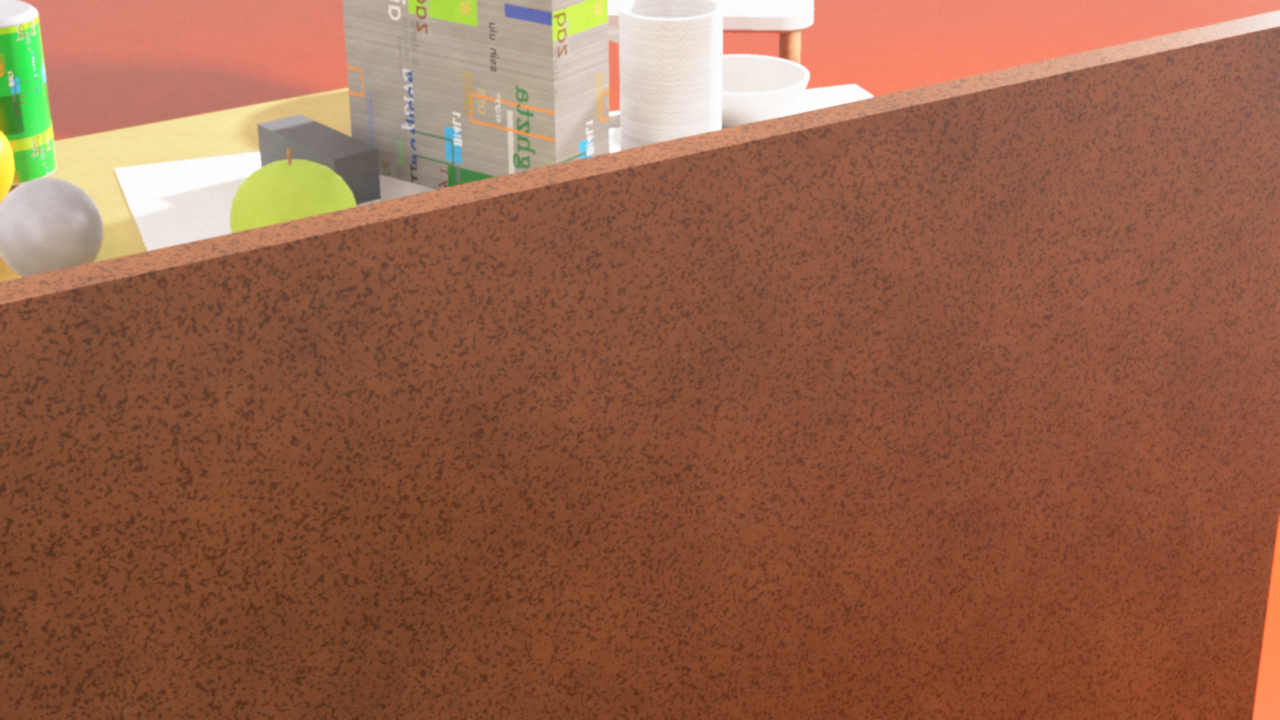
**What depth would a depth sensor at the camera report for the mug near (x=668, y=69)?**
1.50 metres

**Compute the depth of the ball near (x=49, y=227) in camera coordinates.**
1.30 metres

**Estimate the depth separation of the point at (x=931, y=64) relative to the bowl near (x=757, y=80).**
2.50 metres

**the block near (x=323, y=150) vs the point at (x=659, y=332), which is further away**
the block near (x=323, y=150)

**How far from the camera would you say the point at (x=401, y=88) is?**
1.49 metres

